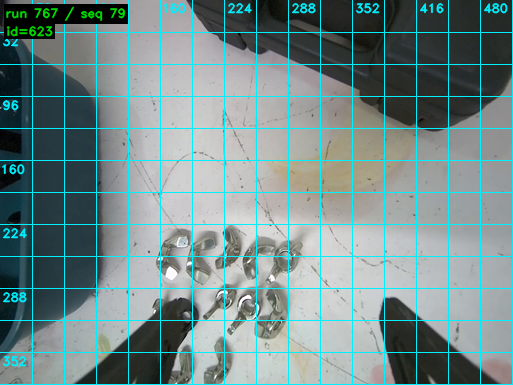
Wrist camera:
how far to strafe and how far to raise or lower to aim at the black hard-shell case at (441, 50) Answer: Right by 8.7 centimetres; up by 9.8 centimetres.
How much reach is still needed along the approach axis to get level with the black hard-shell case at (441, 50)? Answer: Approx. 7.4 centimetres.
